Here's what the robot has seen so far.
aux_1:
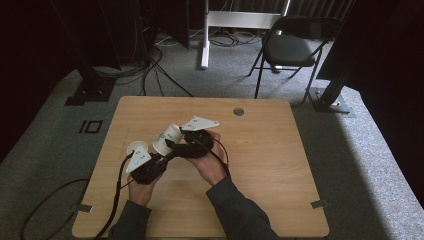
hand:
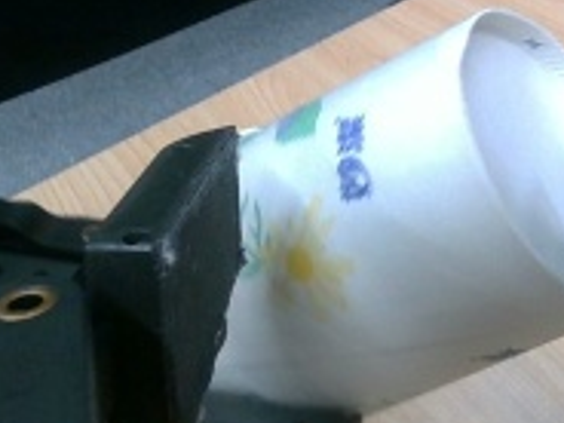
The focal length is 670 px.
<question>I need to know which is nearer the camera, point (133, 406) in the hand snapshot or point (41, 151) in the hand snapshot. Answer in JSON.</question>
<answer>{"value": "point (133, 406) in the hand snapshot"}</answer>
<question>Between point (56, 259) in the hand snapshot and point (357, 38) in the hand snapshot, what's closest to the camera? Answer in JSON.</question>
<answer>{"value": "point (56, 259) in the hand snapshot"}</answer>
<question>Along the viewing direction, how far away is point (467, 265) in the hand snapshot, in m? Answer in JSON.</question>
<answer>{"value_m": 0.104}</answer>
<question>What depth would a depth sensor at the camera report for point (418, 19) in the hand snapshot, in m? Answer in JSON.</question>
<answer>{"value_m": 0.497}</answer>
